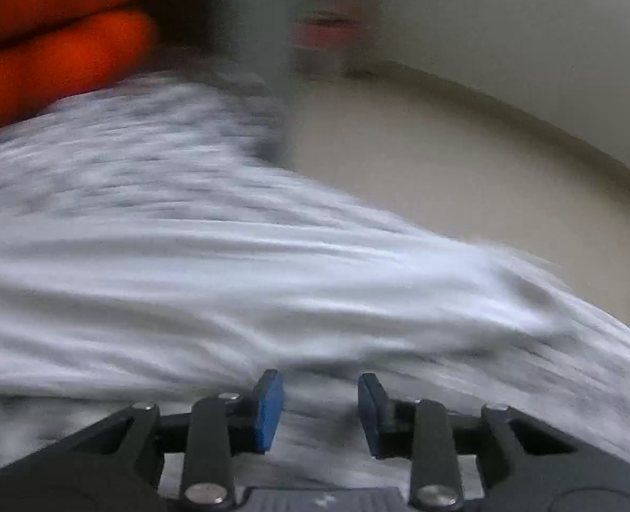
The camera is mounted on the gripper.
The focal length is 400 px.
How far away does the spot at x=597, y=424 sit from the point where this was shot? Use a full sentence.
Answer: The spot at x=597, y=424 is at a depth of 14.9 centimeters.
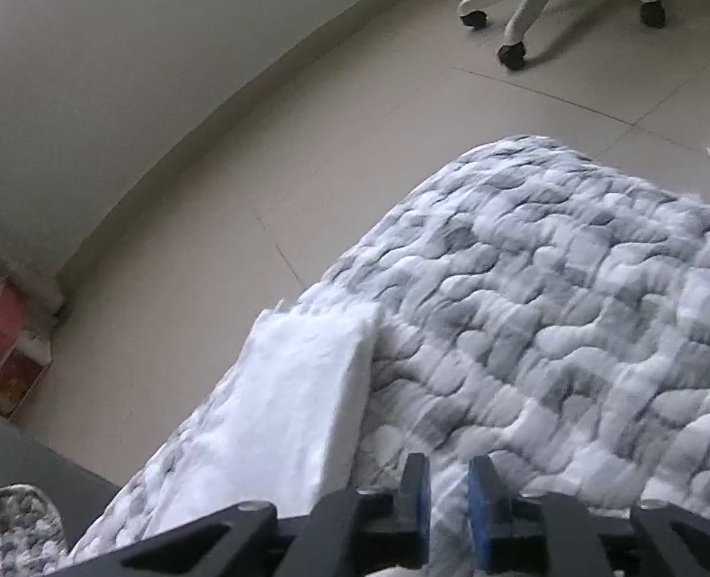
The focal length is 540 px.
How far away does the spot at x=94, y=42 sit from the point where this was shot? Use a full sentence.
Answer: The spot at x=94, y=42 is at a depth of 151.2 centimeters.
